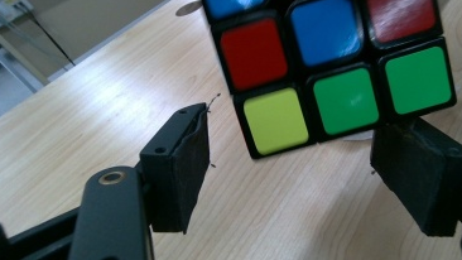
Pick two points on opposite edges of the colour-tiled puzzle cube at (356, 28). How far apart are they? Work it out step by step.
True span ≈ 6.3 cm
Endpoints: (221, 63), (437, 8)
Span in the image = √((437 - 221)² + (63 - 8)²) = 223 px
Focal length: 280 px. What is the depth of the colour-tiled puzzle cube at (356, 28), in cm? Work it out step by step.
Depth = focal length · true span / span in the image = 280 · 6.3 / 223 = 7.9 cm
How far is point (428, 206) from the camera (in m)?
0.07
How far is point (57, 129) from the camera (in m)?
0.30
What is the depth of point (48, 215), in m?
0.21
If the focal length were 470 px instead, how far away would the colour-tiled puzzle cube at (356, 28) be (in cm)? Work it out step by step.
Depth = focal length · true span / span in the image = 470 · 6.3 / 223 = 13.3 cm
